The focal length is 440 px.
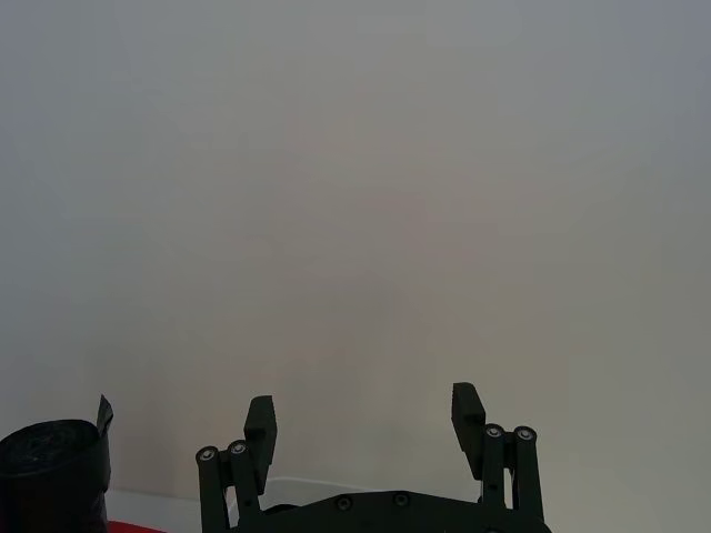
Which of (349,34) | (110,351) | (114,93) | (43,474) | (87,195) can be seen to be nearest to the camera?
(43,474)

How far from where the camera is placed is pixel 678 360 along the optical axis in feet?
0.978

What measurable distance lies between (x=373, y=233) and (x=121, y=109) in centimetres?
17.5

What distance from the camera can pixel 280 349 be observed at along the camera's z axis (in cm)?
32.0

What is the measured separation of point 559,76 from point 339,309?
0.639 ft

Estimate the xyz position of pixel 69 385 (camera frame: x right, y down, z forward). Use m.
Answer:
(-0.227, 0.095, 0.347)

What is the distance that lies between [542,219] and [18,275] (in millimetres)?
366

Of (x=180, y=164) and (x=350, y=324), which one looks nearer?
(x=180, y=164)

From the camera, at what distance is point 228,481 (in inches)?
5.37

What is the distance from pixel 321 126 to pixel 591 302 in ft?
0.685

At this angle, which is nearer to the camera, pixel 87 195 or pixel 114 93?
pixel 114 93

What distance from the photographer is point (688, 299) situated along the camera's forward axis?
282 millimetres

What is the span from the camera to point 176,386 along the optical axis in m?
0.340

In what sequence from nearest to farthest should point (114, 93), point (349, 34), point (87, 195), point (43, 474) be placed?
point (43, 474)
point (349, 34)
point (114, 93)
point (87, 195)

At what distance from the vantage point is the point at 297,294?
0.995ft

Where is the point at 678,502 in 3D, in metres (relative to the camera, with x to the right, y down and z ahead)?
(0.256, 0.186, 0.342)

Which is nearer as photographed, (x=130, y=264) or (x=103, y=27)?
(x=103, y=27)

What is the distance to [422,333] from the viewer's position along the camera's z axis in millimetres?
306

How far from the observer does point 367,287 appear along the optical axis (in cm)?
29.7

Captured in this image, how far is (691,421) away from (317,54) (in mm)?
360

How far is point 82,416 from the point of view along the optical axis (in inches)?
14.08

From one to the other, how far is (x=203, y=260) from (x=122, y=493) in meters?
0.244

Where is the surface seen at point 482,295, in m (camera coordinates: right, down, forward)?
(0.087, 0.019, 0.293)
